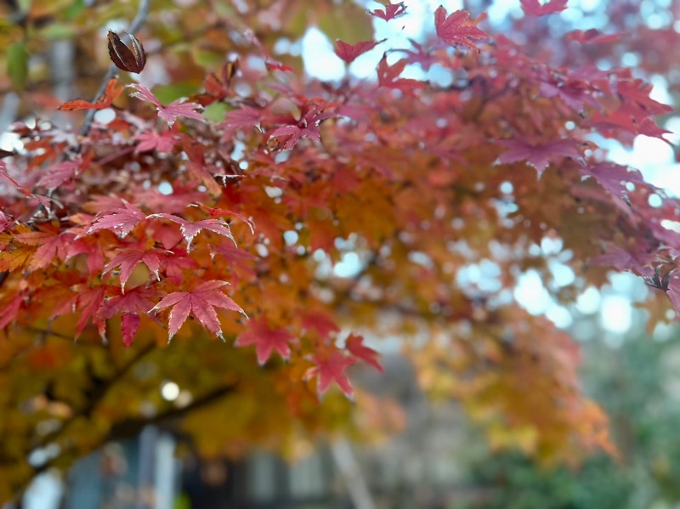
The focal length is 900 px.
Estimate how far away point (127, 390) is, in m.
1.34
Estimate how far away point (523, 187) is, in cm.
84.0
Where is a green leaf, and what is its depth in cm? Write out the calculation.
Position in the image: (18, 65)
Opposite edges: (17, 41), (19, 90)
Size in the image = √((19 - 17)² + (90 - 41)²) = 49 px
Actual size ≈ 5.3 cm
Depth = focal length · actual size / size in the image = 900 · 5.3 / 49 = 97.3 cm
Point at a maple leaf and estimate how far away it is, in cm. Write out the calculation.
Position in the image: (198, 307)
Opposite edges: (150, 312), (235, 302)
Size in the image = √((235 - 150)² + (312 - 302)²) = 86 px
Actual size ≈ 6.2 cm
Depth = focal length · actual size / size in the image = 900 · 6.2 / 86 = 64.9 cm
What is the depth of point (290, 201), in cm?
78.0
